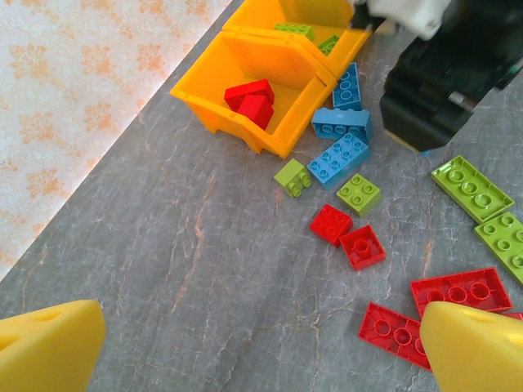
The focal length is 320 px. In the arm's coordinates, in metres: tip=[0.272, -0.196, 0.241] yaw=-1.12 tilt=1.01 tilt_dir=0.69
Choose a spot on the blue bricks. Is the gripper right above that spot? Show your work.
Blue bricks: at (343, 155)
Spot straight below the gripper: (358, 355)
Error right in the image ≈ 0.016 m (measured in the arm's xy plane; from this camera angle, the point appears left of the landing spot)
Error up in the image ≈ 0.197 m
Image right, in the arm's axes = (cos(yaw), sin(yaw)) = (cos(-1.12), sin(-1.12)) = (0.436, -0.900)
Image up, in the arm's axes = (-sin(yaw), cos(yaw)) = (0.900, 0.436)
Move = error right × image right + error up × image up = 0.016 × (0.436, -0.900) + 0.197 × (0.900, 0.436) = (0.184, 0.071) m
Goal = tip + move = (0.272, -0.196) + (0.184, 0.071) = (0.456, -0.125) m
Distance to move = √(0.184² + 0.071²) = 0.197 m
Lined up (within 0.02 m)? 0.197 ≥ 0.02, so no
